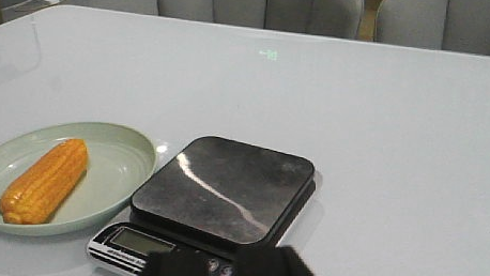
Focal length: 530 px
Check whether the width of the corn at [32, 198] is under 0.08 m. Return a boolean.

true

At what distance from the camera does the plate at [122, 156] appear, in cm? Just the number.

59.6

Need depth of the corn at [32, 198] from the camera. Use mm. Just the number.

484

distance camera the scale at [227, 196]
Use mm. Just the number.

469

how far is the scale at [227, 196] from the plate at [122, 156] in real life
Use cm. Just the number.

17.4

